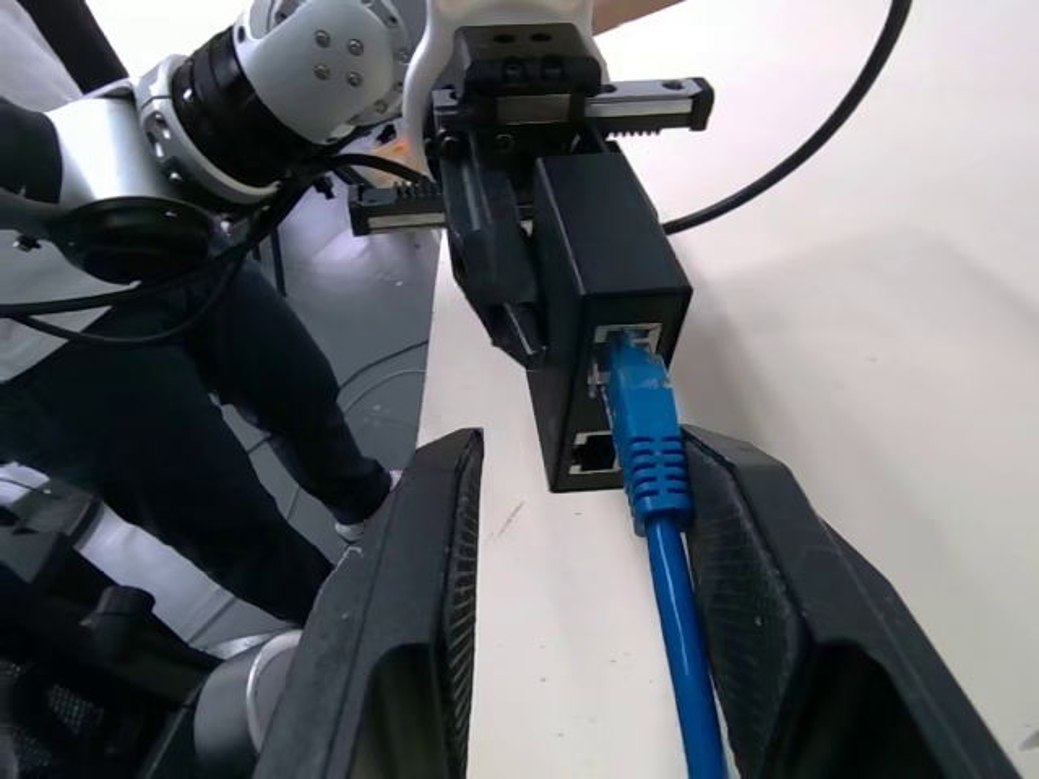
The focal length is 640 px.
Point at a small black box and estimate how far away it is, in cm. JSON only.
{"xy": [611, 275], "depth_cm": 11.3}
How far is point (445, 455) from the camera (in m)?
0.082
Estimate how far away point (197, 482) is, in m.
0.686
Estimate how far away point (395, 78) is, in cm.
21.4
